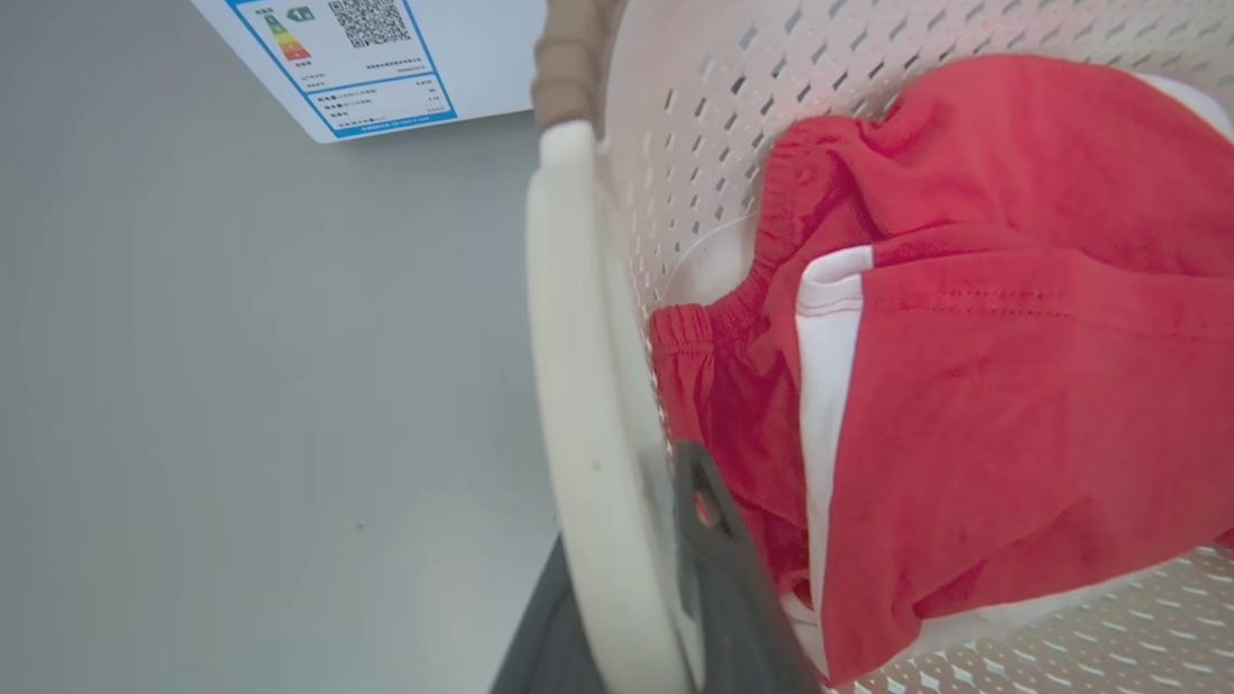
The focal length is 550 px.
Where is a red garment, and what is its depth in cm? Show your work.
Pixel: (1070, 220)
Edges: (910, 85), (1056, 591)
Size in the image = sqrt((1056 - 910)^2 + (591 - 85)^2) = 527 px
Real size: about 15.9 cm
Distance from the camera = focal length * real size / size in the image = 550 * 15.9 / 527 = 16.6 cm
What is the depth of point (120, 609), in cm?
19.5
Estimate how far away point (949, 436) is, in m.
0.146
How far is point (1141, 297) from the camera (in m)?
0.146
